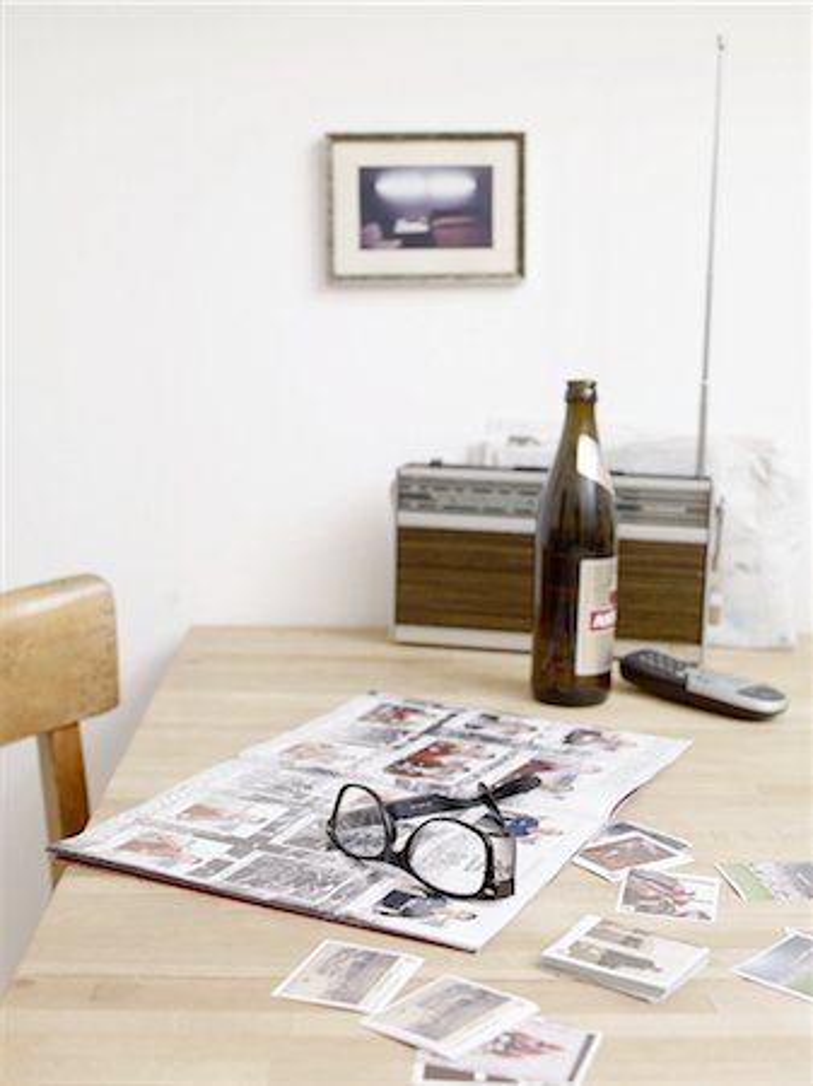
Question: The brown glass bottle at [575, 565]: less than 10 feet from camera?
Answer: yes

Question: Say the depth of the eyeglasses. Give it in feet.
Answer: 4.3

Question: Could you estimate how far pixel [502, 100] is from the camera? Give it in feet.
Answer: 6.0

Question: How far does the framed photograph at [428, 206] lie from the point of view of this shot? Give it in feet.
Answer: 6.0

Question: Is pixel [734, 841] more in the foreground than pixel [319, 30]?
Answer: yes

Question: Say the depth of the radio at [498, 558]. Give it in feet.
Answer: 5.8

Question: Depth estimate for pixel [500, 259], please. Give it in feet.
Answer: 6.0

